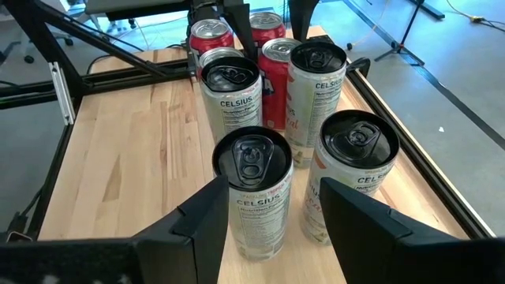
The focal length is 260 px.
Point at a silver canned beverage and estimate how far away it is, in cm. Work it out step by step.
Location: (230, 83)
Opposite edges: (204, 103), (261, 89)
Span in the image = √((261 - 204)² + (103 - 89)²) = 59 px
Actual span ≈ 5.5 cm
Depth = focal length · actual span / span in the image = 260 · 5.5 / 59 = 24.2 cm
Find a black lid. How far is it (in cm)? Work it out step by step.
Location: (318, 56)
Opposite edges: (290, 57), (346, 57)
Span in the image = 346 - 290 = 56 px
Actual span ≈ 5.4 cm
Depth = focal length · actual span / span in the image = 260 · 5.4 / 56 = 25.1 cm
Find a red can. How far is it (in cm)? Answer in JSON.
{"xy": [278, 47], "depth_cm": 32.3}
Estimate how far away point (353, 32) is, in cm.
254.1
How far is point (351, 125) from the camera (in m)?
0.190
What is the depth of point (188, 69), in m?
0.732
